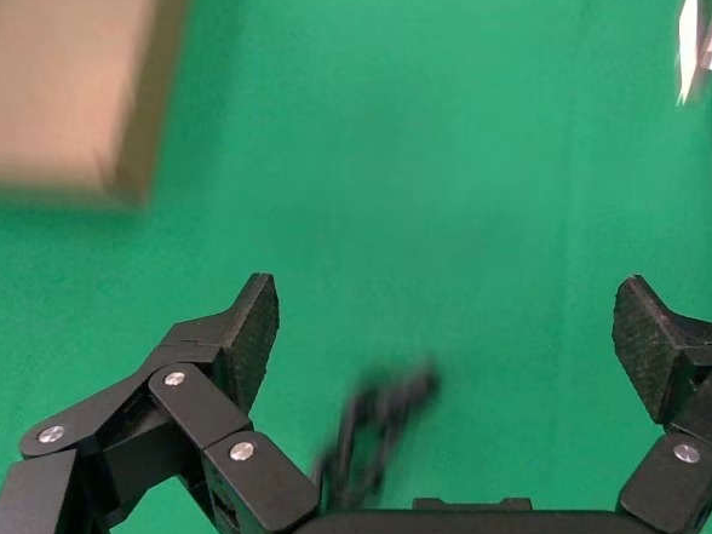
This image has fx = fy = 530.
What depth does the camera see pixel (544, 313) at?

Pixel (544, 313) sits about 31.7 cm away.

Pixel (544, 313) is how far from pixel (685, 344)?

Approximately 20.8 cm.

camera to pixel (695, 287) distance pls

31.0 cm, roughly.

